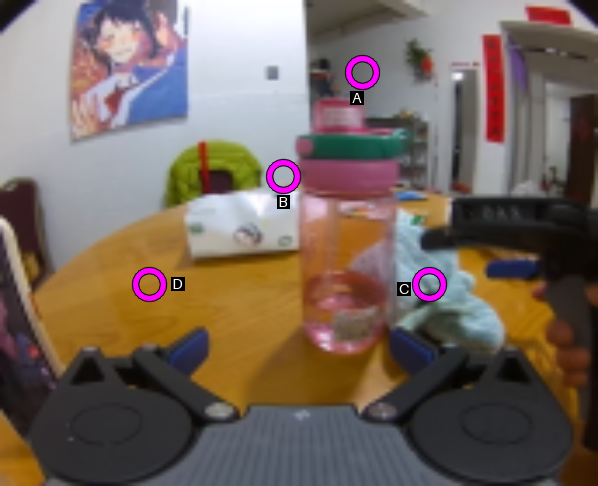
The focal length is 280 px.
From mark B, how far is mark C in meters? 1.70 m.
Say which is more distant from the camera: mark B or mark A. Mark A.
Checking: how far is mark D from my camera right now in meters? 0.32 m.
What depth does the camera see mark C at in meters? 0.20 m.
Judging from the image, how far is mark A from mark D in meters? 3.62 m.
